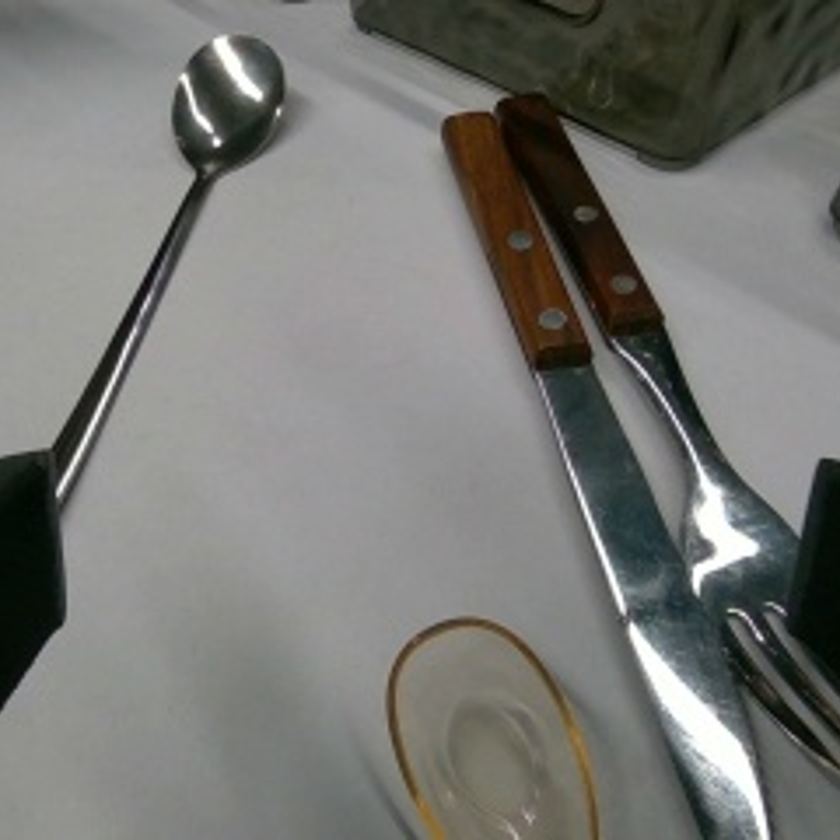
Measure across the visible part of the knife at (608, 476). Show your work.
True span ≈ 1.3 cm
Endpoints: (575, 489), (637, 465)
Apparent span = √((637 - 575)² + (489 - 465)²) = 66 px
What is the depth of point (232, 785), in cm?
12.1
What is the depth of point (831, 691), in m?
0.12
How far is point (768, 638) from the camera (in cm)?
12.4
